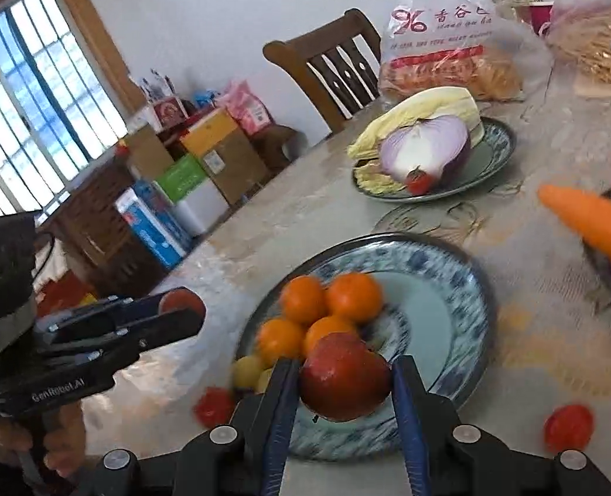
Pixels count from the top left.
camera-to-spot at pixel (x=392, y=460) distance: 16 cm
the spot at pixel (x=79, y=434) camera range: 19 cm
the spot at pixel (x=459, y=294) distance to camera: 21 cm
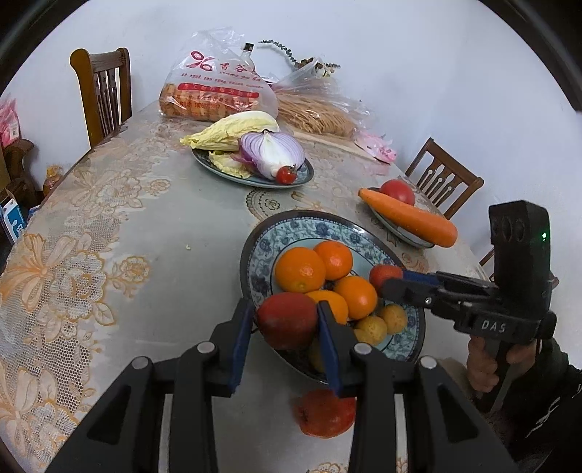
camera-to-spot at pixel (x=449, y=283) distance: 17 cm
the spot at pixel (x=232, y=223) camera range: 21 cm
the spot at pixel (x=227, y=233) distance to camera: 20 cm
